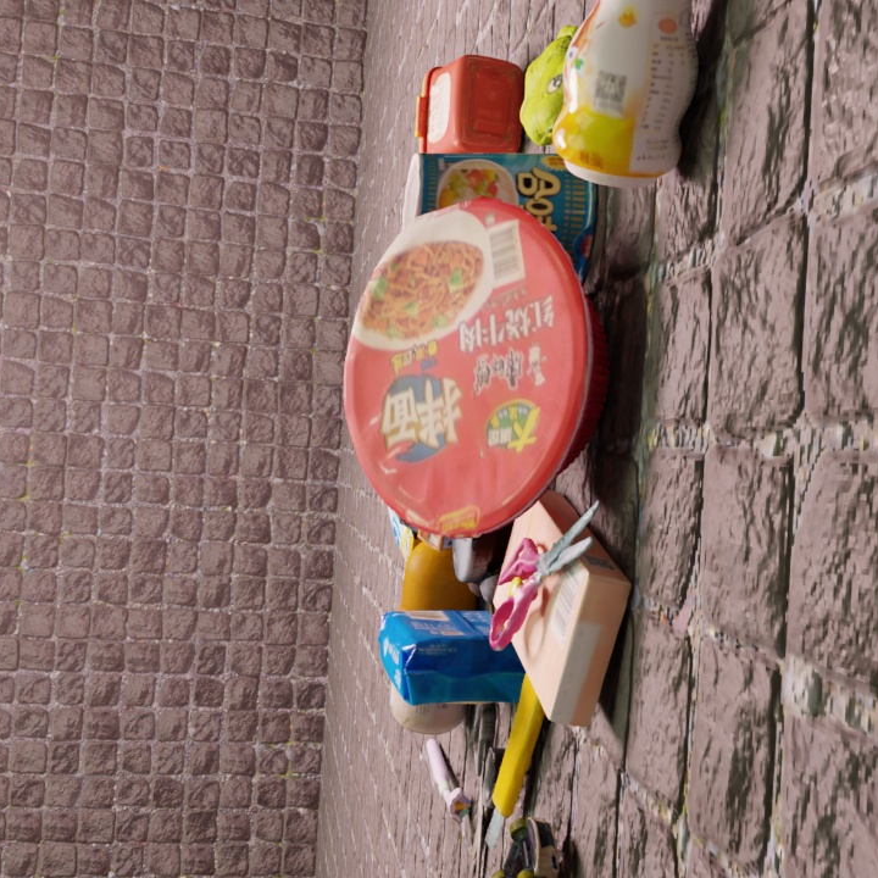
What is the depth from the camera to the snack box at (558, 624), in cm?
64.6
